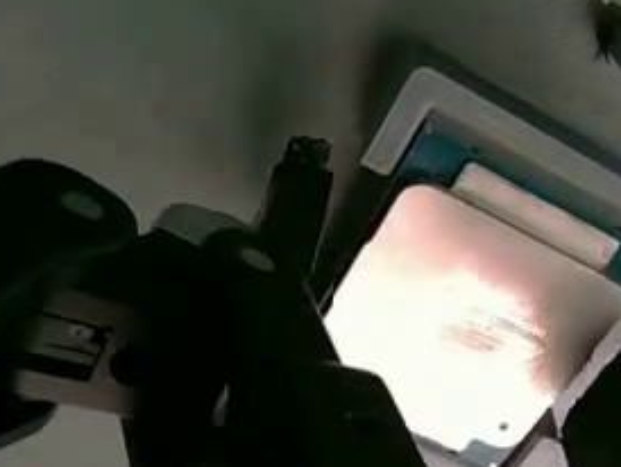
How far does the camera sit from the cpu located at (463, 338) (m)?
0.146 m
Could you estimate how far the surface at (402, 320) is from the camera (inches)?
5.8 in
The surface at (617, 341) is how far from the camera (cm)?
16.0 cm
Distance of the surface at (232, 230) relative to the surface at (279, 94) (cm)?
3.5 cm
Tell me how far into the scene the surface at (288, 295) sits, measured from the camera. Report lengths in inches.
4.2 in
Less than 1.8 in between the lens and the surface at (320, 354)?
nope
